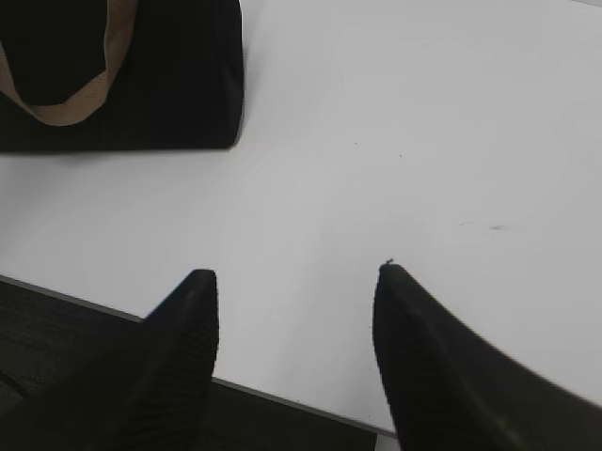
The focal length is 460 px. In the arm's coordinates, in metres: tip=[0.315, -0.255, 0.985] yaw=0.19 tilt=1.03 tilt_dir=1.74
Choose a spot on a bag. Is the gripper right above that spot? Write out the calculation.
Bag: at (80, 93)
Going straight down, the gripper lands at: (278, 437)
Error right in the picture ≈ -0.162 m
Error up in the picture ≈ 0.241 m
Picture right, in the arm's axes = (cos(yaw), sin(yaw)) = (cos(0.19), sin(0.19)) = (0.982, 0.189)
Picture up, in the arm's axes = (-sin(yaw), cos(yaw)) = (-0.189, 0.982)
Move = error right × picture right + error up × picture up = -0.162 × (0.982, 0.189) + 0.241 × (-0.189, 0.982) = (-0.205, 0.206) m
New position = tip + move = (0.315, -0.255) + (-0.205, 0.206) = (0.110, -0.049) m
Length of the move = √((-0.205)² + 0.206²) = 0.291 m
Lined up (within 0.02 m)? 0.291 ≥ 0.02, so no
